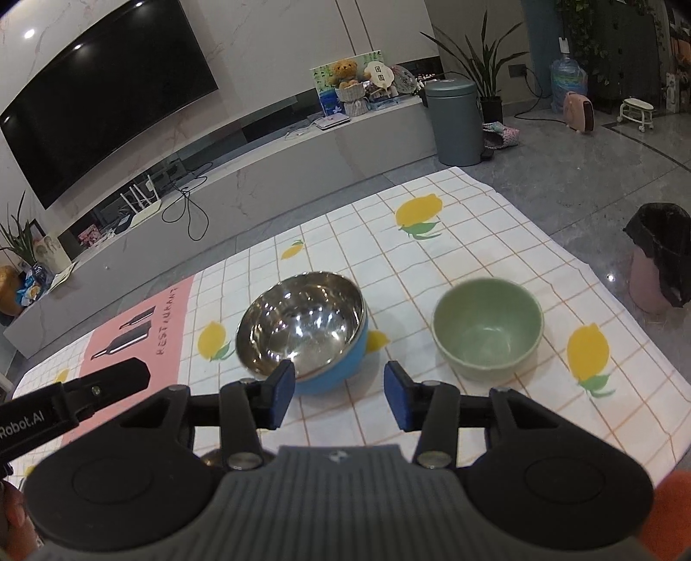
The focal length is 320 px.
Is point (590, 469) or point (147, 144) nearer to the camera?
point (590, 469)

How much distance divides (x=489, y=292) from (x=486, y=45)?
168.3 centimetres

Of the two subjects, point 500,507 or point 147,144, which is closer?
point 500,507

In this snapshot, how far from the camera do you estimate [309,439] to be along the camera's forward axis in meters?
0.267

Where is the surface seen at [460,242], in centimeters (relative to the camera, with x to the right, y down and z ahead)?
(15.2, -6.1, 38.9)

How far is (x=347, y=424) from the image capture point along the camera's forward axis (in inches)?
10.52

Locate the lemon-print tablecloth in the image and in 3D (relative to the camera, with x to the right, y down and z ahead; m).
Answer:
(475,242), at (0.170, -0.061, 0.380)

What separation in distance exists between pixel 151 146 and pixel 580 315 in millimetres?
1752

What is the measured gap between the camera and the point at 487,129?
4.315ft

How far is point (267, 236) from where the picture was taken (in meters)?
1.390

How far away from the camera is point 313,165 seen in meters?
1.378

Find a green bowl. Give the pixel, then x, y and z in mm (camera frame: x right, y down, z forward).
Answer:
[488,330], at (137, 37, 276)

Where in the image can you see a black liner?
(661,259)

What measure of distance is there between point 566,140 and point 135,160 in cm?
225.2

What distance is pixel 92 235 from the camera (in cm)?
145.6

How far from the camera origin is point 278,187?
1.400 meters

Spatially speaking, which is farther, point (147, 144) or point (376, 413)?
point (147, 144)

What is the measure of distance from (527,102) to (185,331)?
7.539 ft

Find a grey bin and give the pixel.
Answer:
[458, 121]

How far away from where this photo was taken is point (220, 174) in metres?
1.343

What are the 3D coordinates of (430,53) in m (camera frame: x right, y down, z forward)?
(0.483, -1.276, 1.347)
